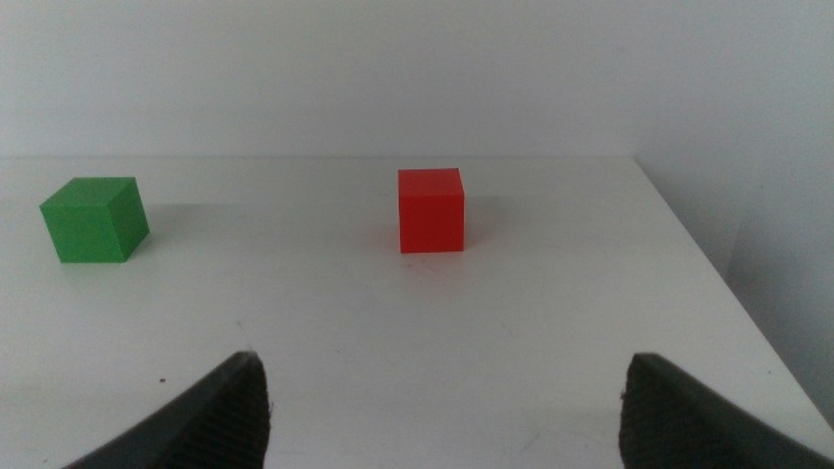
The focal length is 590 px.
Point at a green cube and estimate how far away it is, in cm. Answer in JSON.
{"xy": [95, 218], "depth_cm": 44.2}
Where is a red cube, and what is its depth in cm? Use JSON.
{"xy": [433, 207], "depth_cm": 44.3}
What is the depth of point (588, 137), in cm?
63.3
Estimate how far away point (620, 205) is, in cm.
54.3
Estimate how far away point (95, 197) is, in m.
0.45
